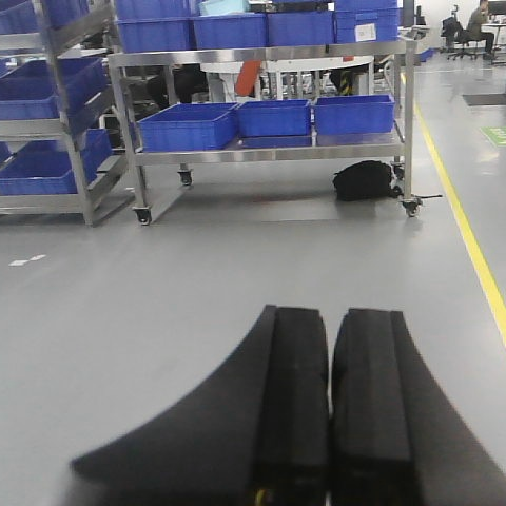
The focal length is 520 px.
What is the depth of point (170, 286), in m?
2.066
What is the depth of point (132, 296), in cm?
200.2
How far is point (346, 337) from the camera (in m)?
0.100
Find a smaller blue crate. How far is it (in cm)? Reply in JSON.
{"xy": [236, 31], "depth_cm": 237.0}
